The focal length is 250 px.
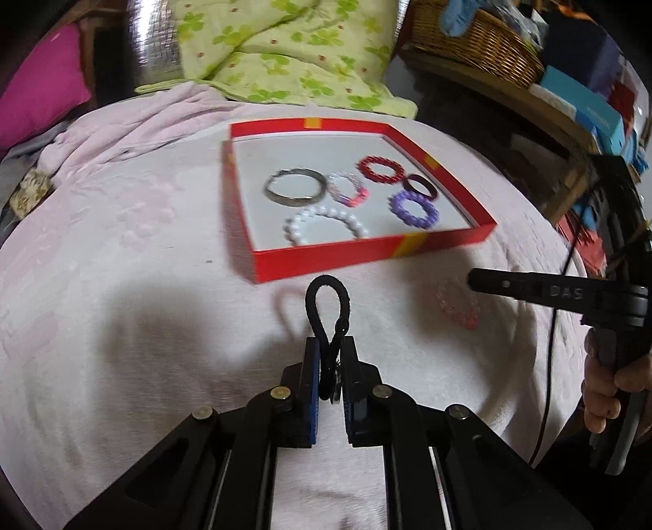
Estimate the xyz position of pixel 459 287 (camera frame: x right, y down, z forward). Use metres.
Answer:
(0.120, 0.007, 0.203)

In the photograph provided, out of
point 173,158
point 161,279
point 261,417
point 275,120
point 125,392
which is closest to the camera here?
point 261,417

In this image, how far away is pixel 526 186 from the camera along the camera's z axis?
64.0cm

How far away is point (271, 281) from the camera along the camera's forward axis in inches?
7.07

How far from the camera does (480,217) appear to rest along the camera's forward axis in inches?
10.10

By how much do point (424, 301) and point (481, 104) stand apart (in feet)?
3.53

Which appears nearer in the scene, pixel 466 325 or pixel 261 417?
pixel 261 417

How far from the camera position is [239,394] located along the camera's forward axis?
129 millimetres

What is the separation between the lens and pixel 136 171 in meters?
0.25

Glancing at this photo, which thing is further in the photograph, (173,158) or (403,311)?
(173,158)

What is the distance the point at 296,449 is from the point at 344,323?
0.253 ft

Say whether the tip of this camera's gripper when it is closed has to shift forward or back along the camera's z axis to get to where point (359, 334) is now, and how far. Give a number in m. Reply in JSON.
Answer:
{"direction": "forward", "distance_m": 0.034}

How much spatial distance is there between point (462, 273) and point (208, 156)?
343 millimetres

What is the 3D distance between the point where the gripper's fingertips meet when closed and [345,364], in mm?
40

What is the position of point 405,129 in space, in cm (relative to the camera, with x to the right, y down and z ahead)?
(19.2, -36.5, 50.5)

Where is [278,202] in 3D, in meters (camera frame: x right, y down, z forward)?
(-0.044, -0.073, 0.226)

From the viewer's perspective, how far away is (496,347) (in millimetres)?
172

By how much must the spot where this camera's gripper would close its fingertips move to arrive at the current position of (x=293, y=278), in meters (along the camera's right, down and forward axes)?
(-0.024, -0.036, 0.053)

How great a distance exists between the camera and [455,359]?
0.531 ft

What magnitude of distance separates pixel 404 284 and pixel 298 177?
0.16m

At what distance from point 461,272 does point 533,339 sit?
0.11 metres

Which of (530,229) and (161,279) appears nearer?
(161,279)

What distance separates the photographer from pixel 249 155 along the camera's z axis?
0.913ft

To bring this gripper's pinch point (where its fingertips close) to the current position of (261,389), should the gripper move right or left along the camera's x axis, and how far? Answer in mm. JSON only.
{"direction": "left", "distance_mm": 37}

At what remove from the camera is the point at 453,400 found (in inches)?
5.62

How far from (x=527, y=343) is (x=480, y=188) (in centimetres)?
31.3

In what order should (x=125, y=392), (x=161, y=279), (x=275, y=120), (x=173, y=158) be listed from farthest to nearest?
1. (x=275, y=120)
2. (x=173, y=158)
3. (x=161, y=279)
4. (x=125, y=392)
